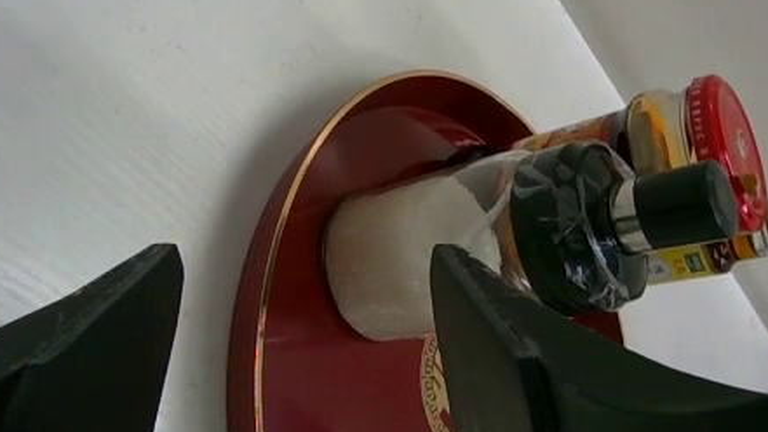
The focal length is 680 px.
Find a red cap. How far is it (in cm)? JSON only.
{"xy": [723, 138], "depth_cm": 25.4}
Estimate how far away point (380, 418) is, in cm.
28.3
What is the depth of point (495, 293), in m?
0.108
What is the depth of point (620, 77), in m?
0.611
